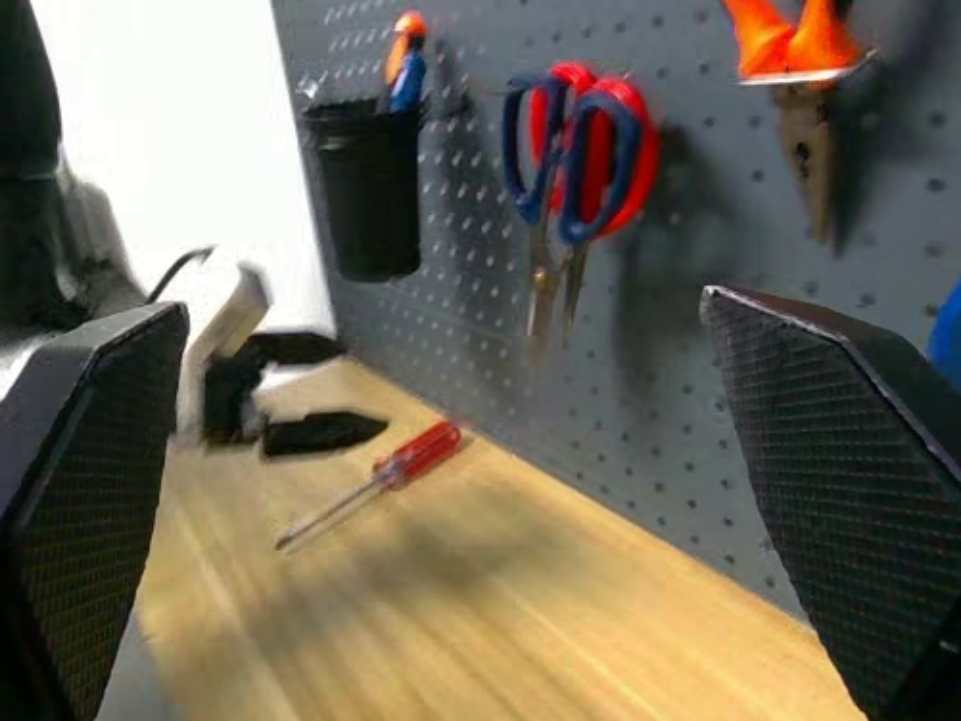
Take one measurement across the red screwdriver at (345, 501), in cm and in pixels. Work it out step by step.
Real span: about 17.3 cm
Edges: (274, 546), (460, 431)
Span in pixels = sqrt((460 - 274)^2 + (546 - 431)^2) = 219 px
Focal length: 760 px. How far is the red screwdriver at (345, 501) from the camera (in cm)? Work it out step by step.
Depth = focal length * real span / span in pixels = 760 * 17.3 / 219 = 60.0 cm
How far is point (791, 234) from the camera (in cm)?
32.0
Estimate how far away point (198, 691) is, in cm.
43.6
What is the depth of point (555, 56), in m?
0.42
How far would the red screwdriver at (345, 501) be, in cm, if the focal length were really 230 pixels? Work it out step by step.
Depth = focal length * real span / span in pixels = 230 * 17.3 / 219 = 18.2 cm
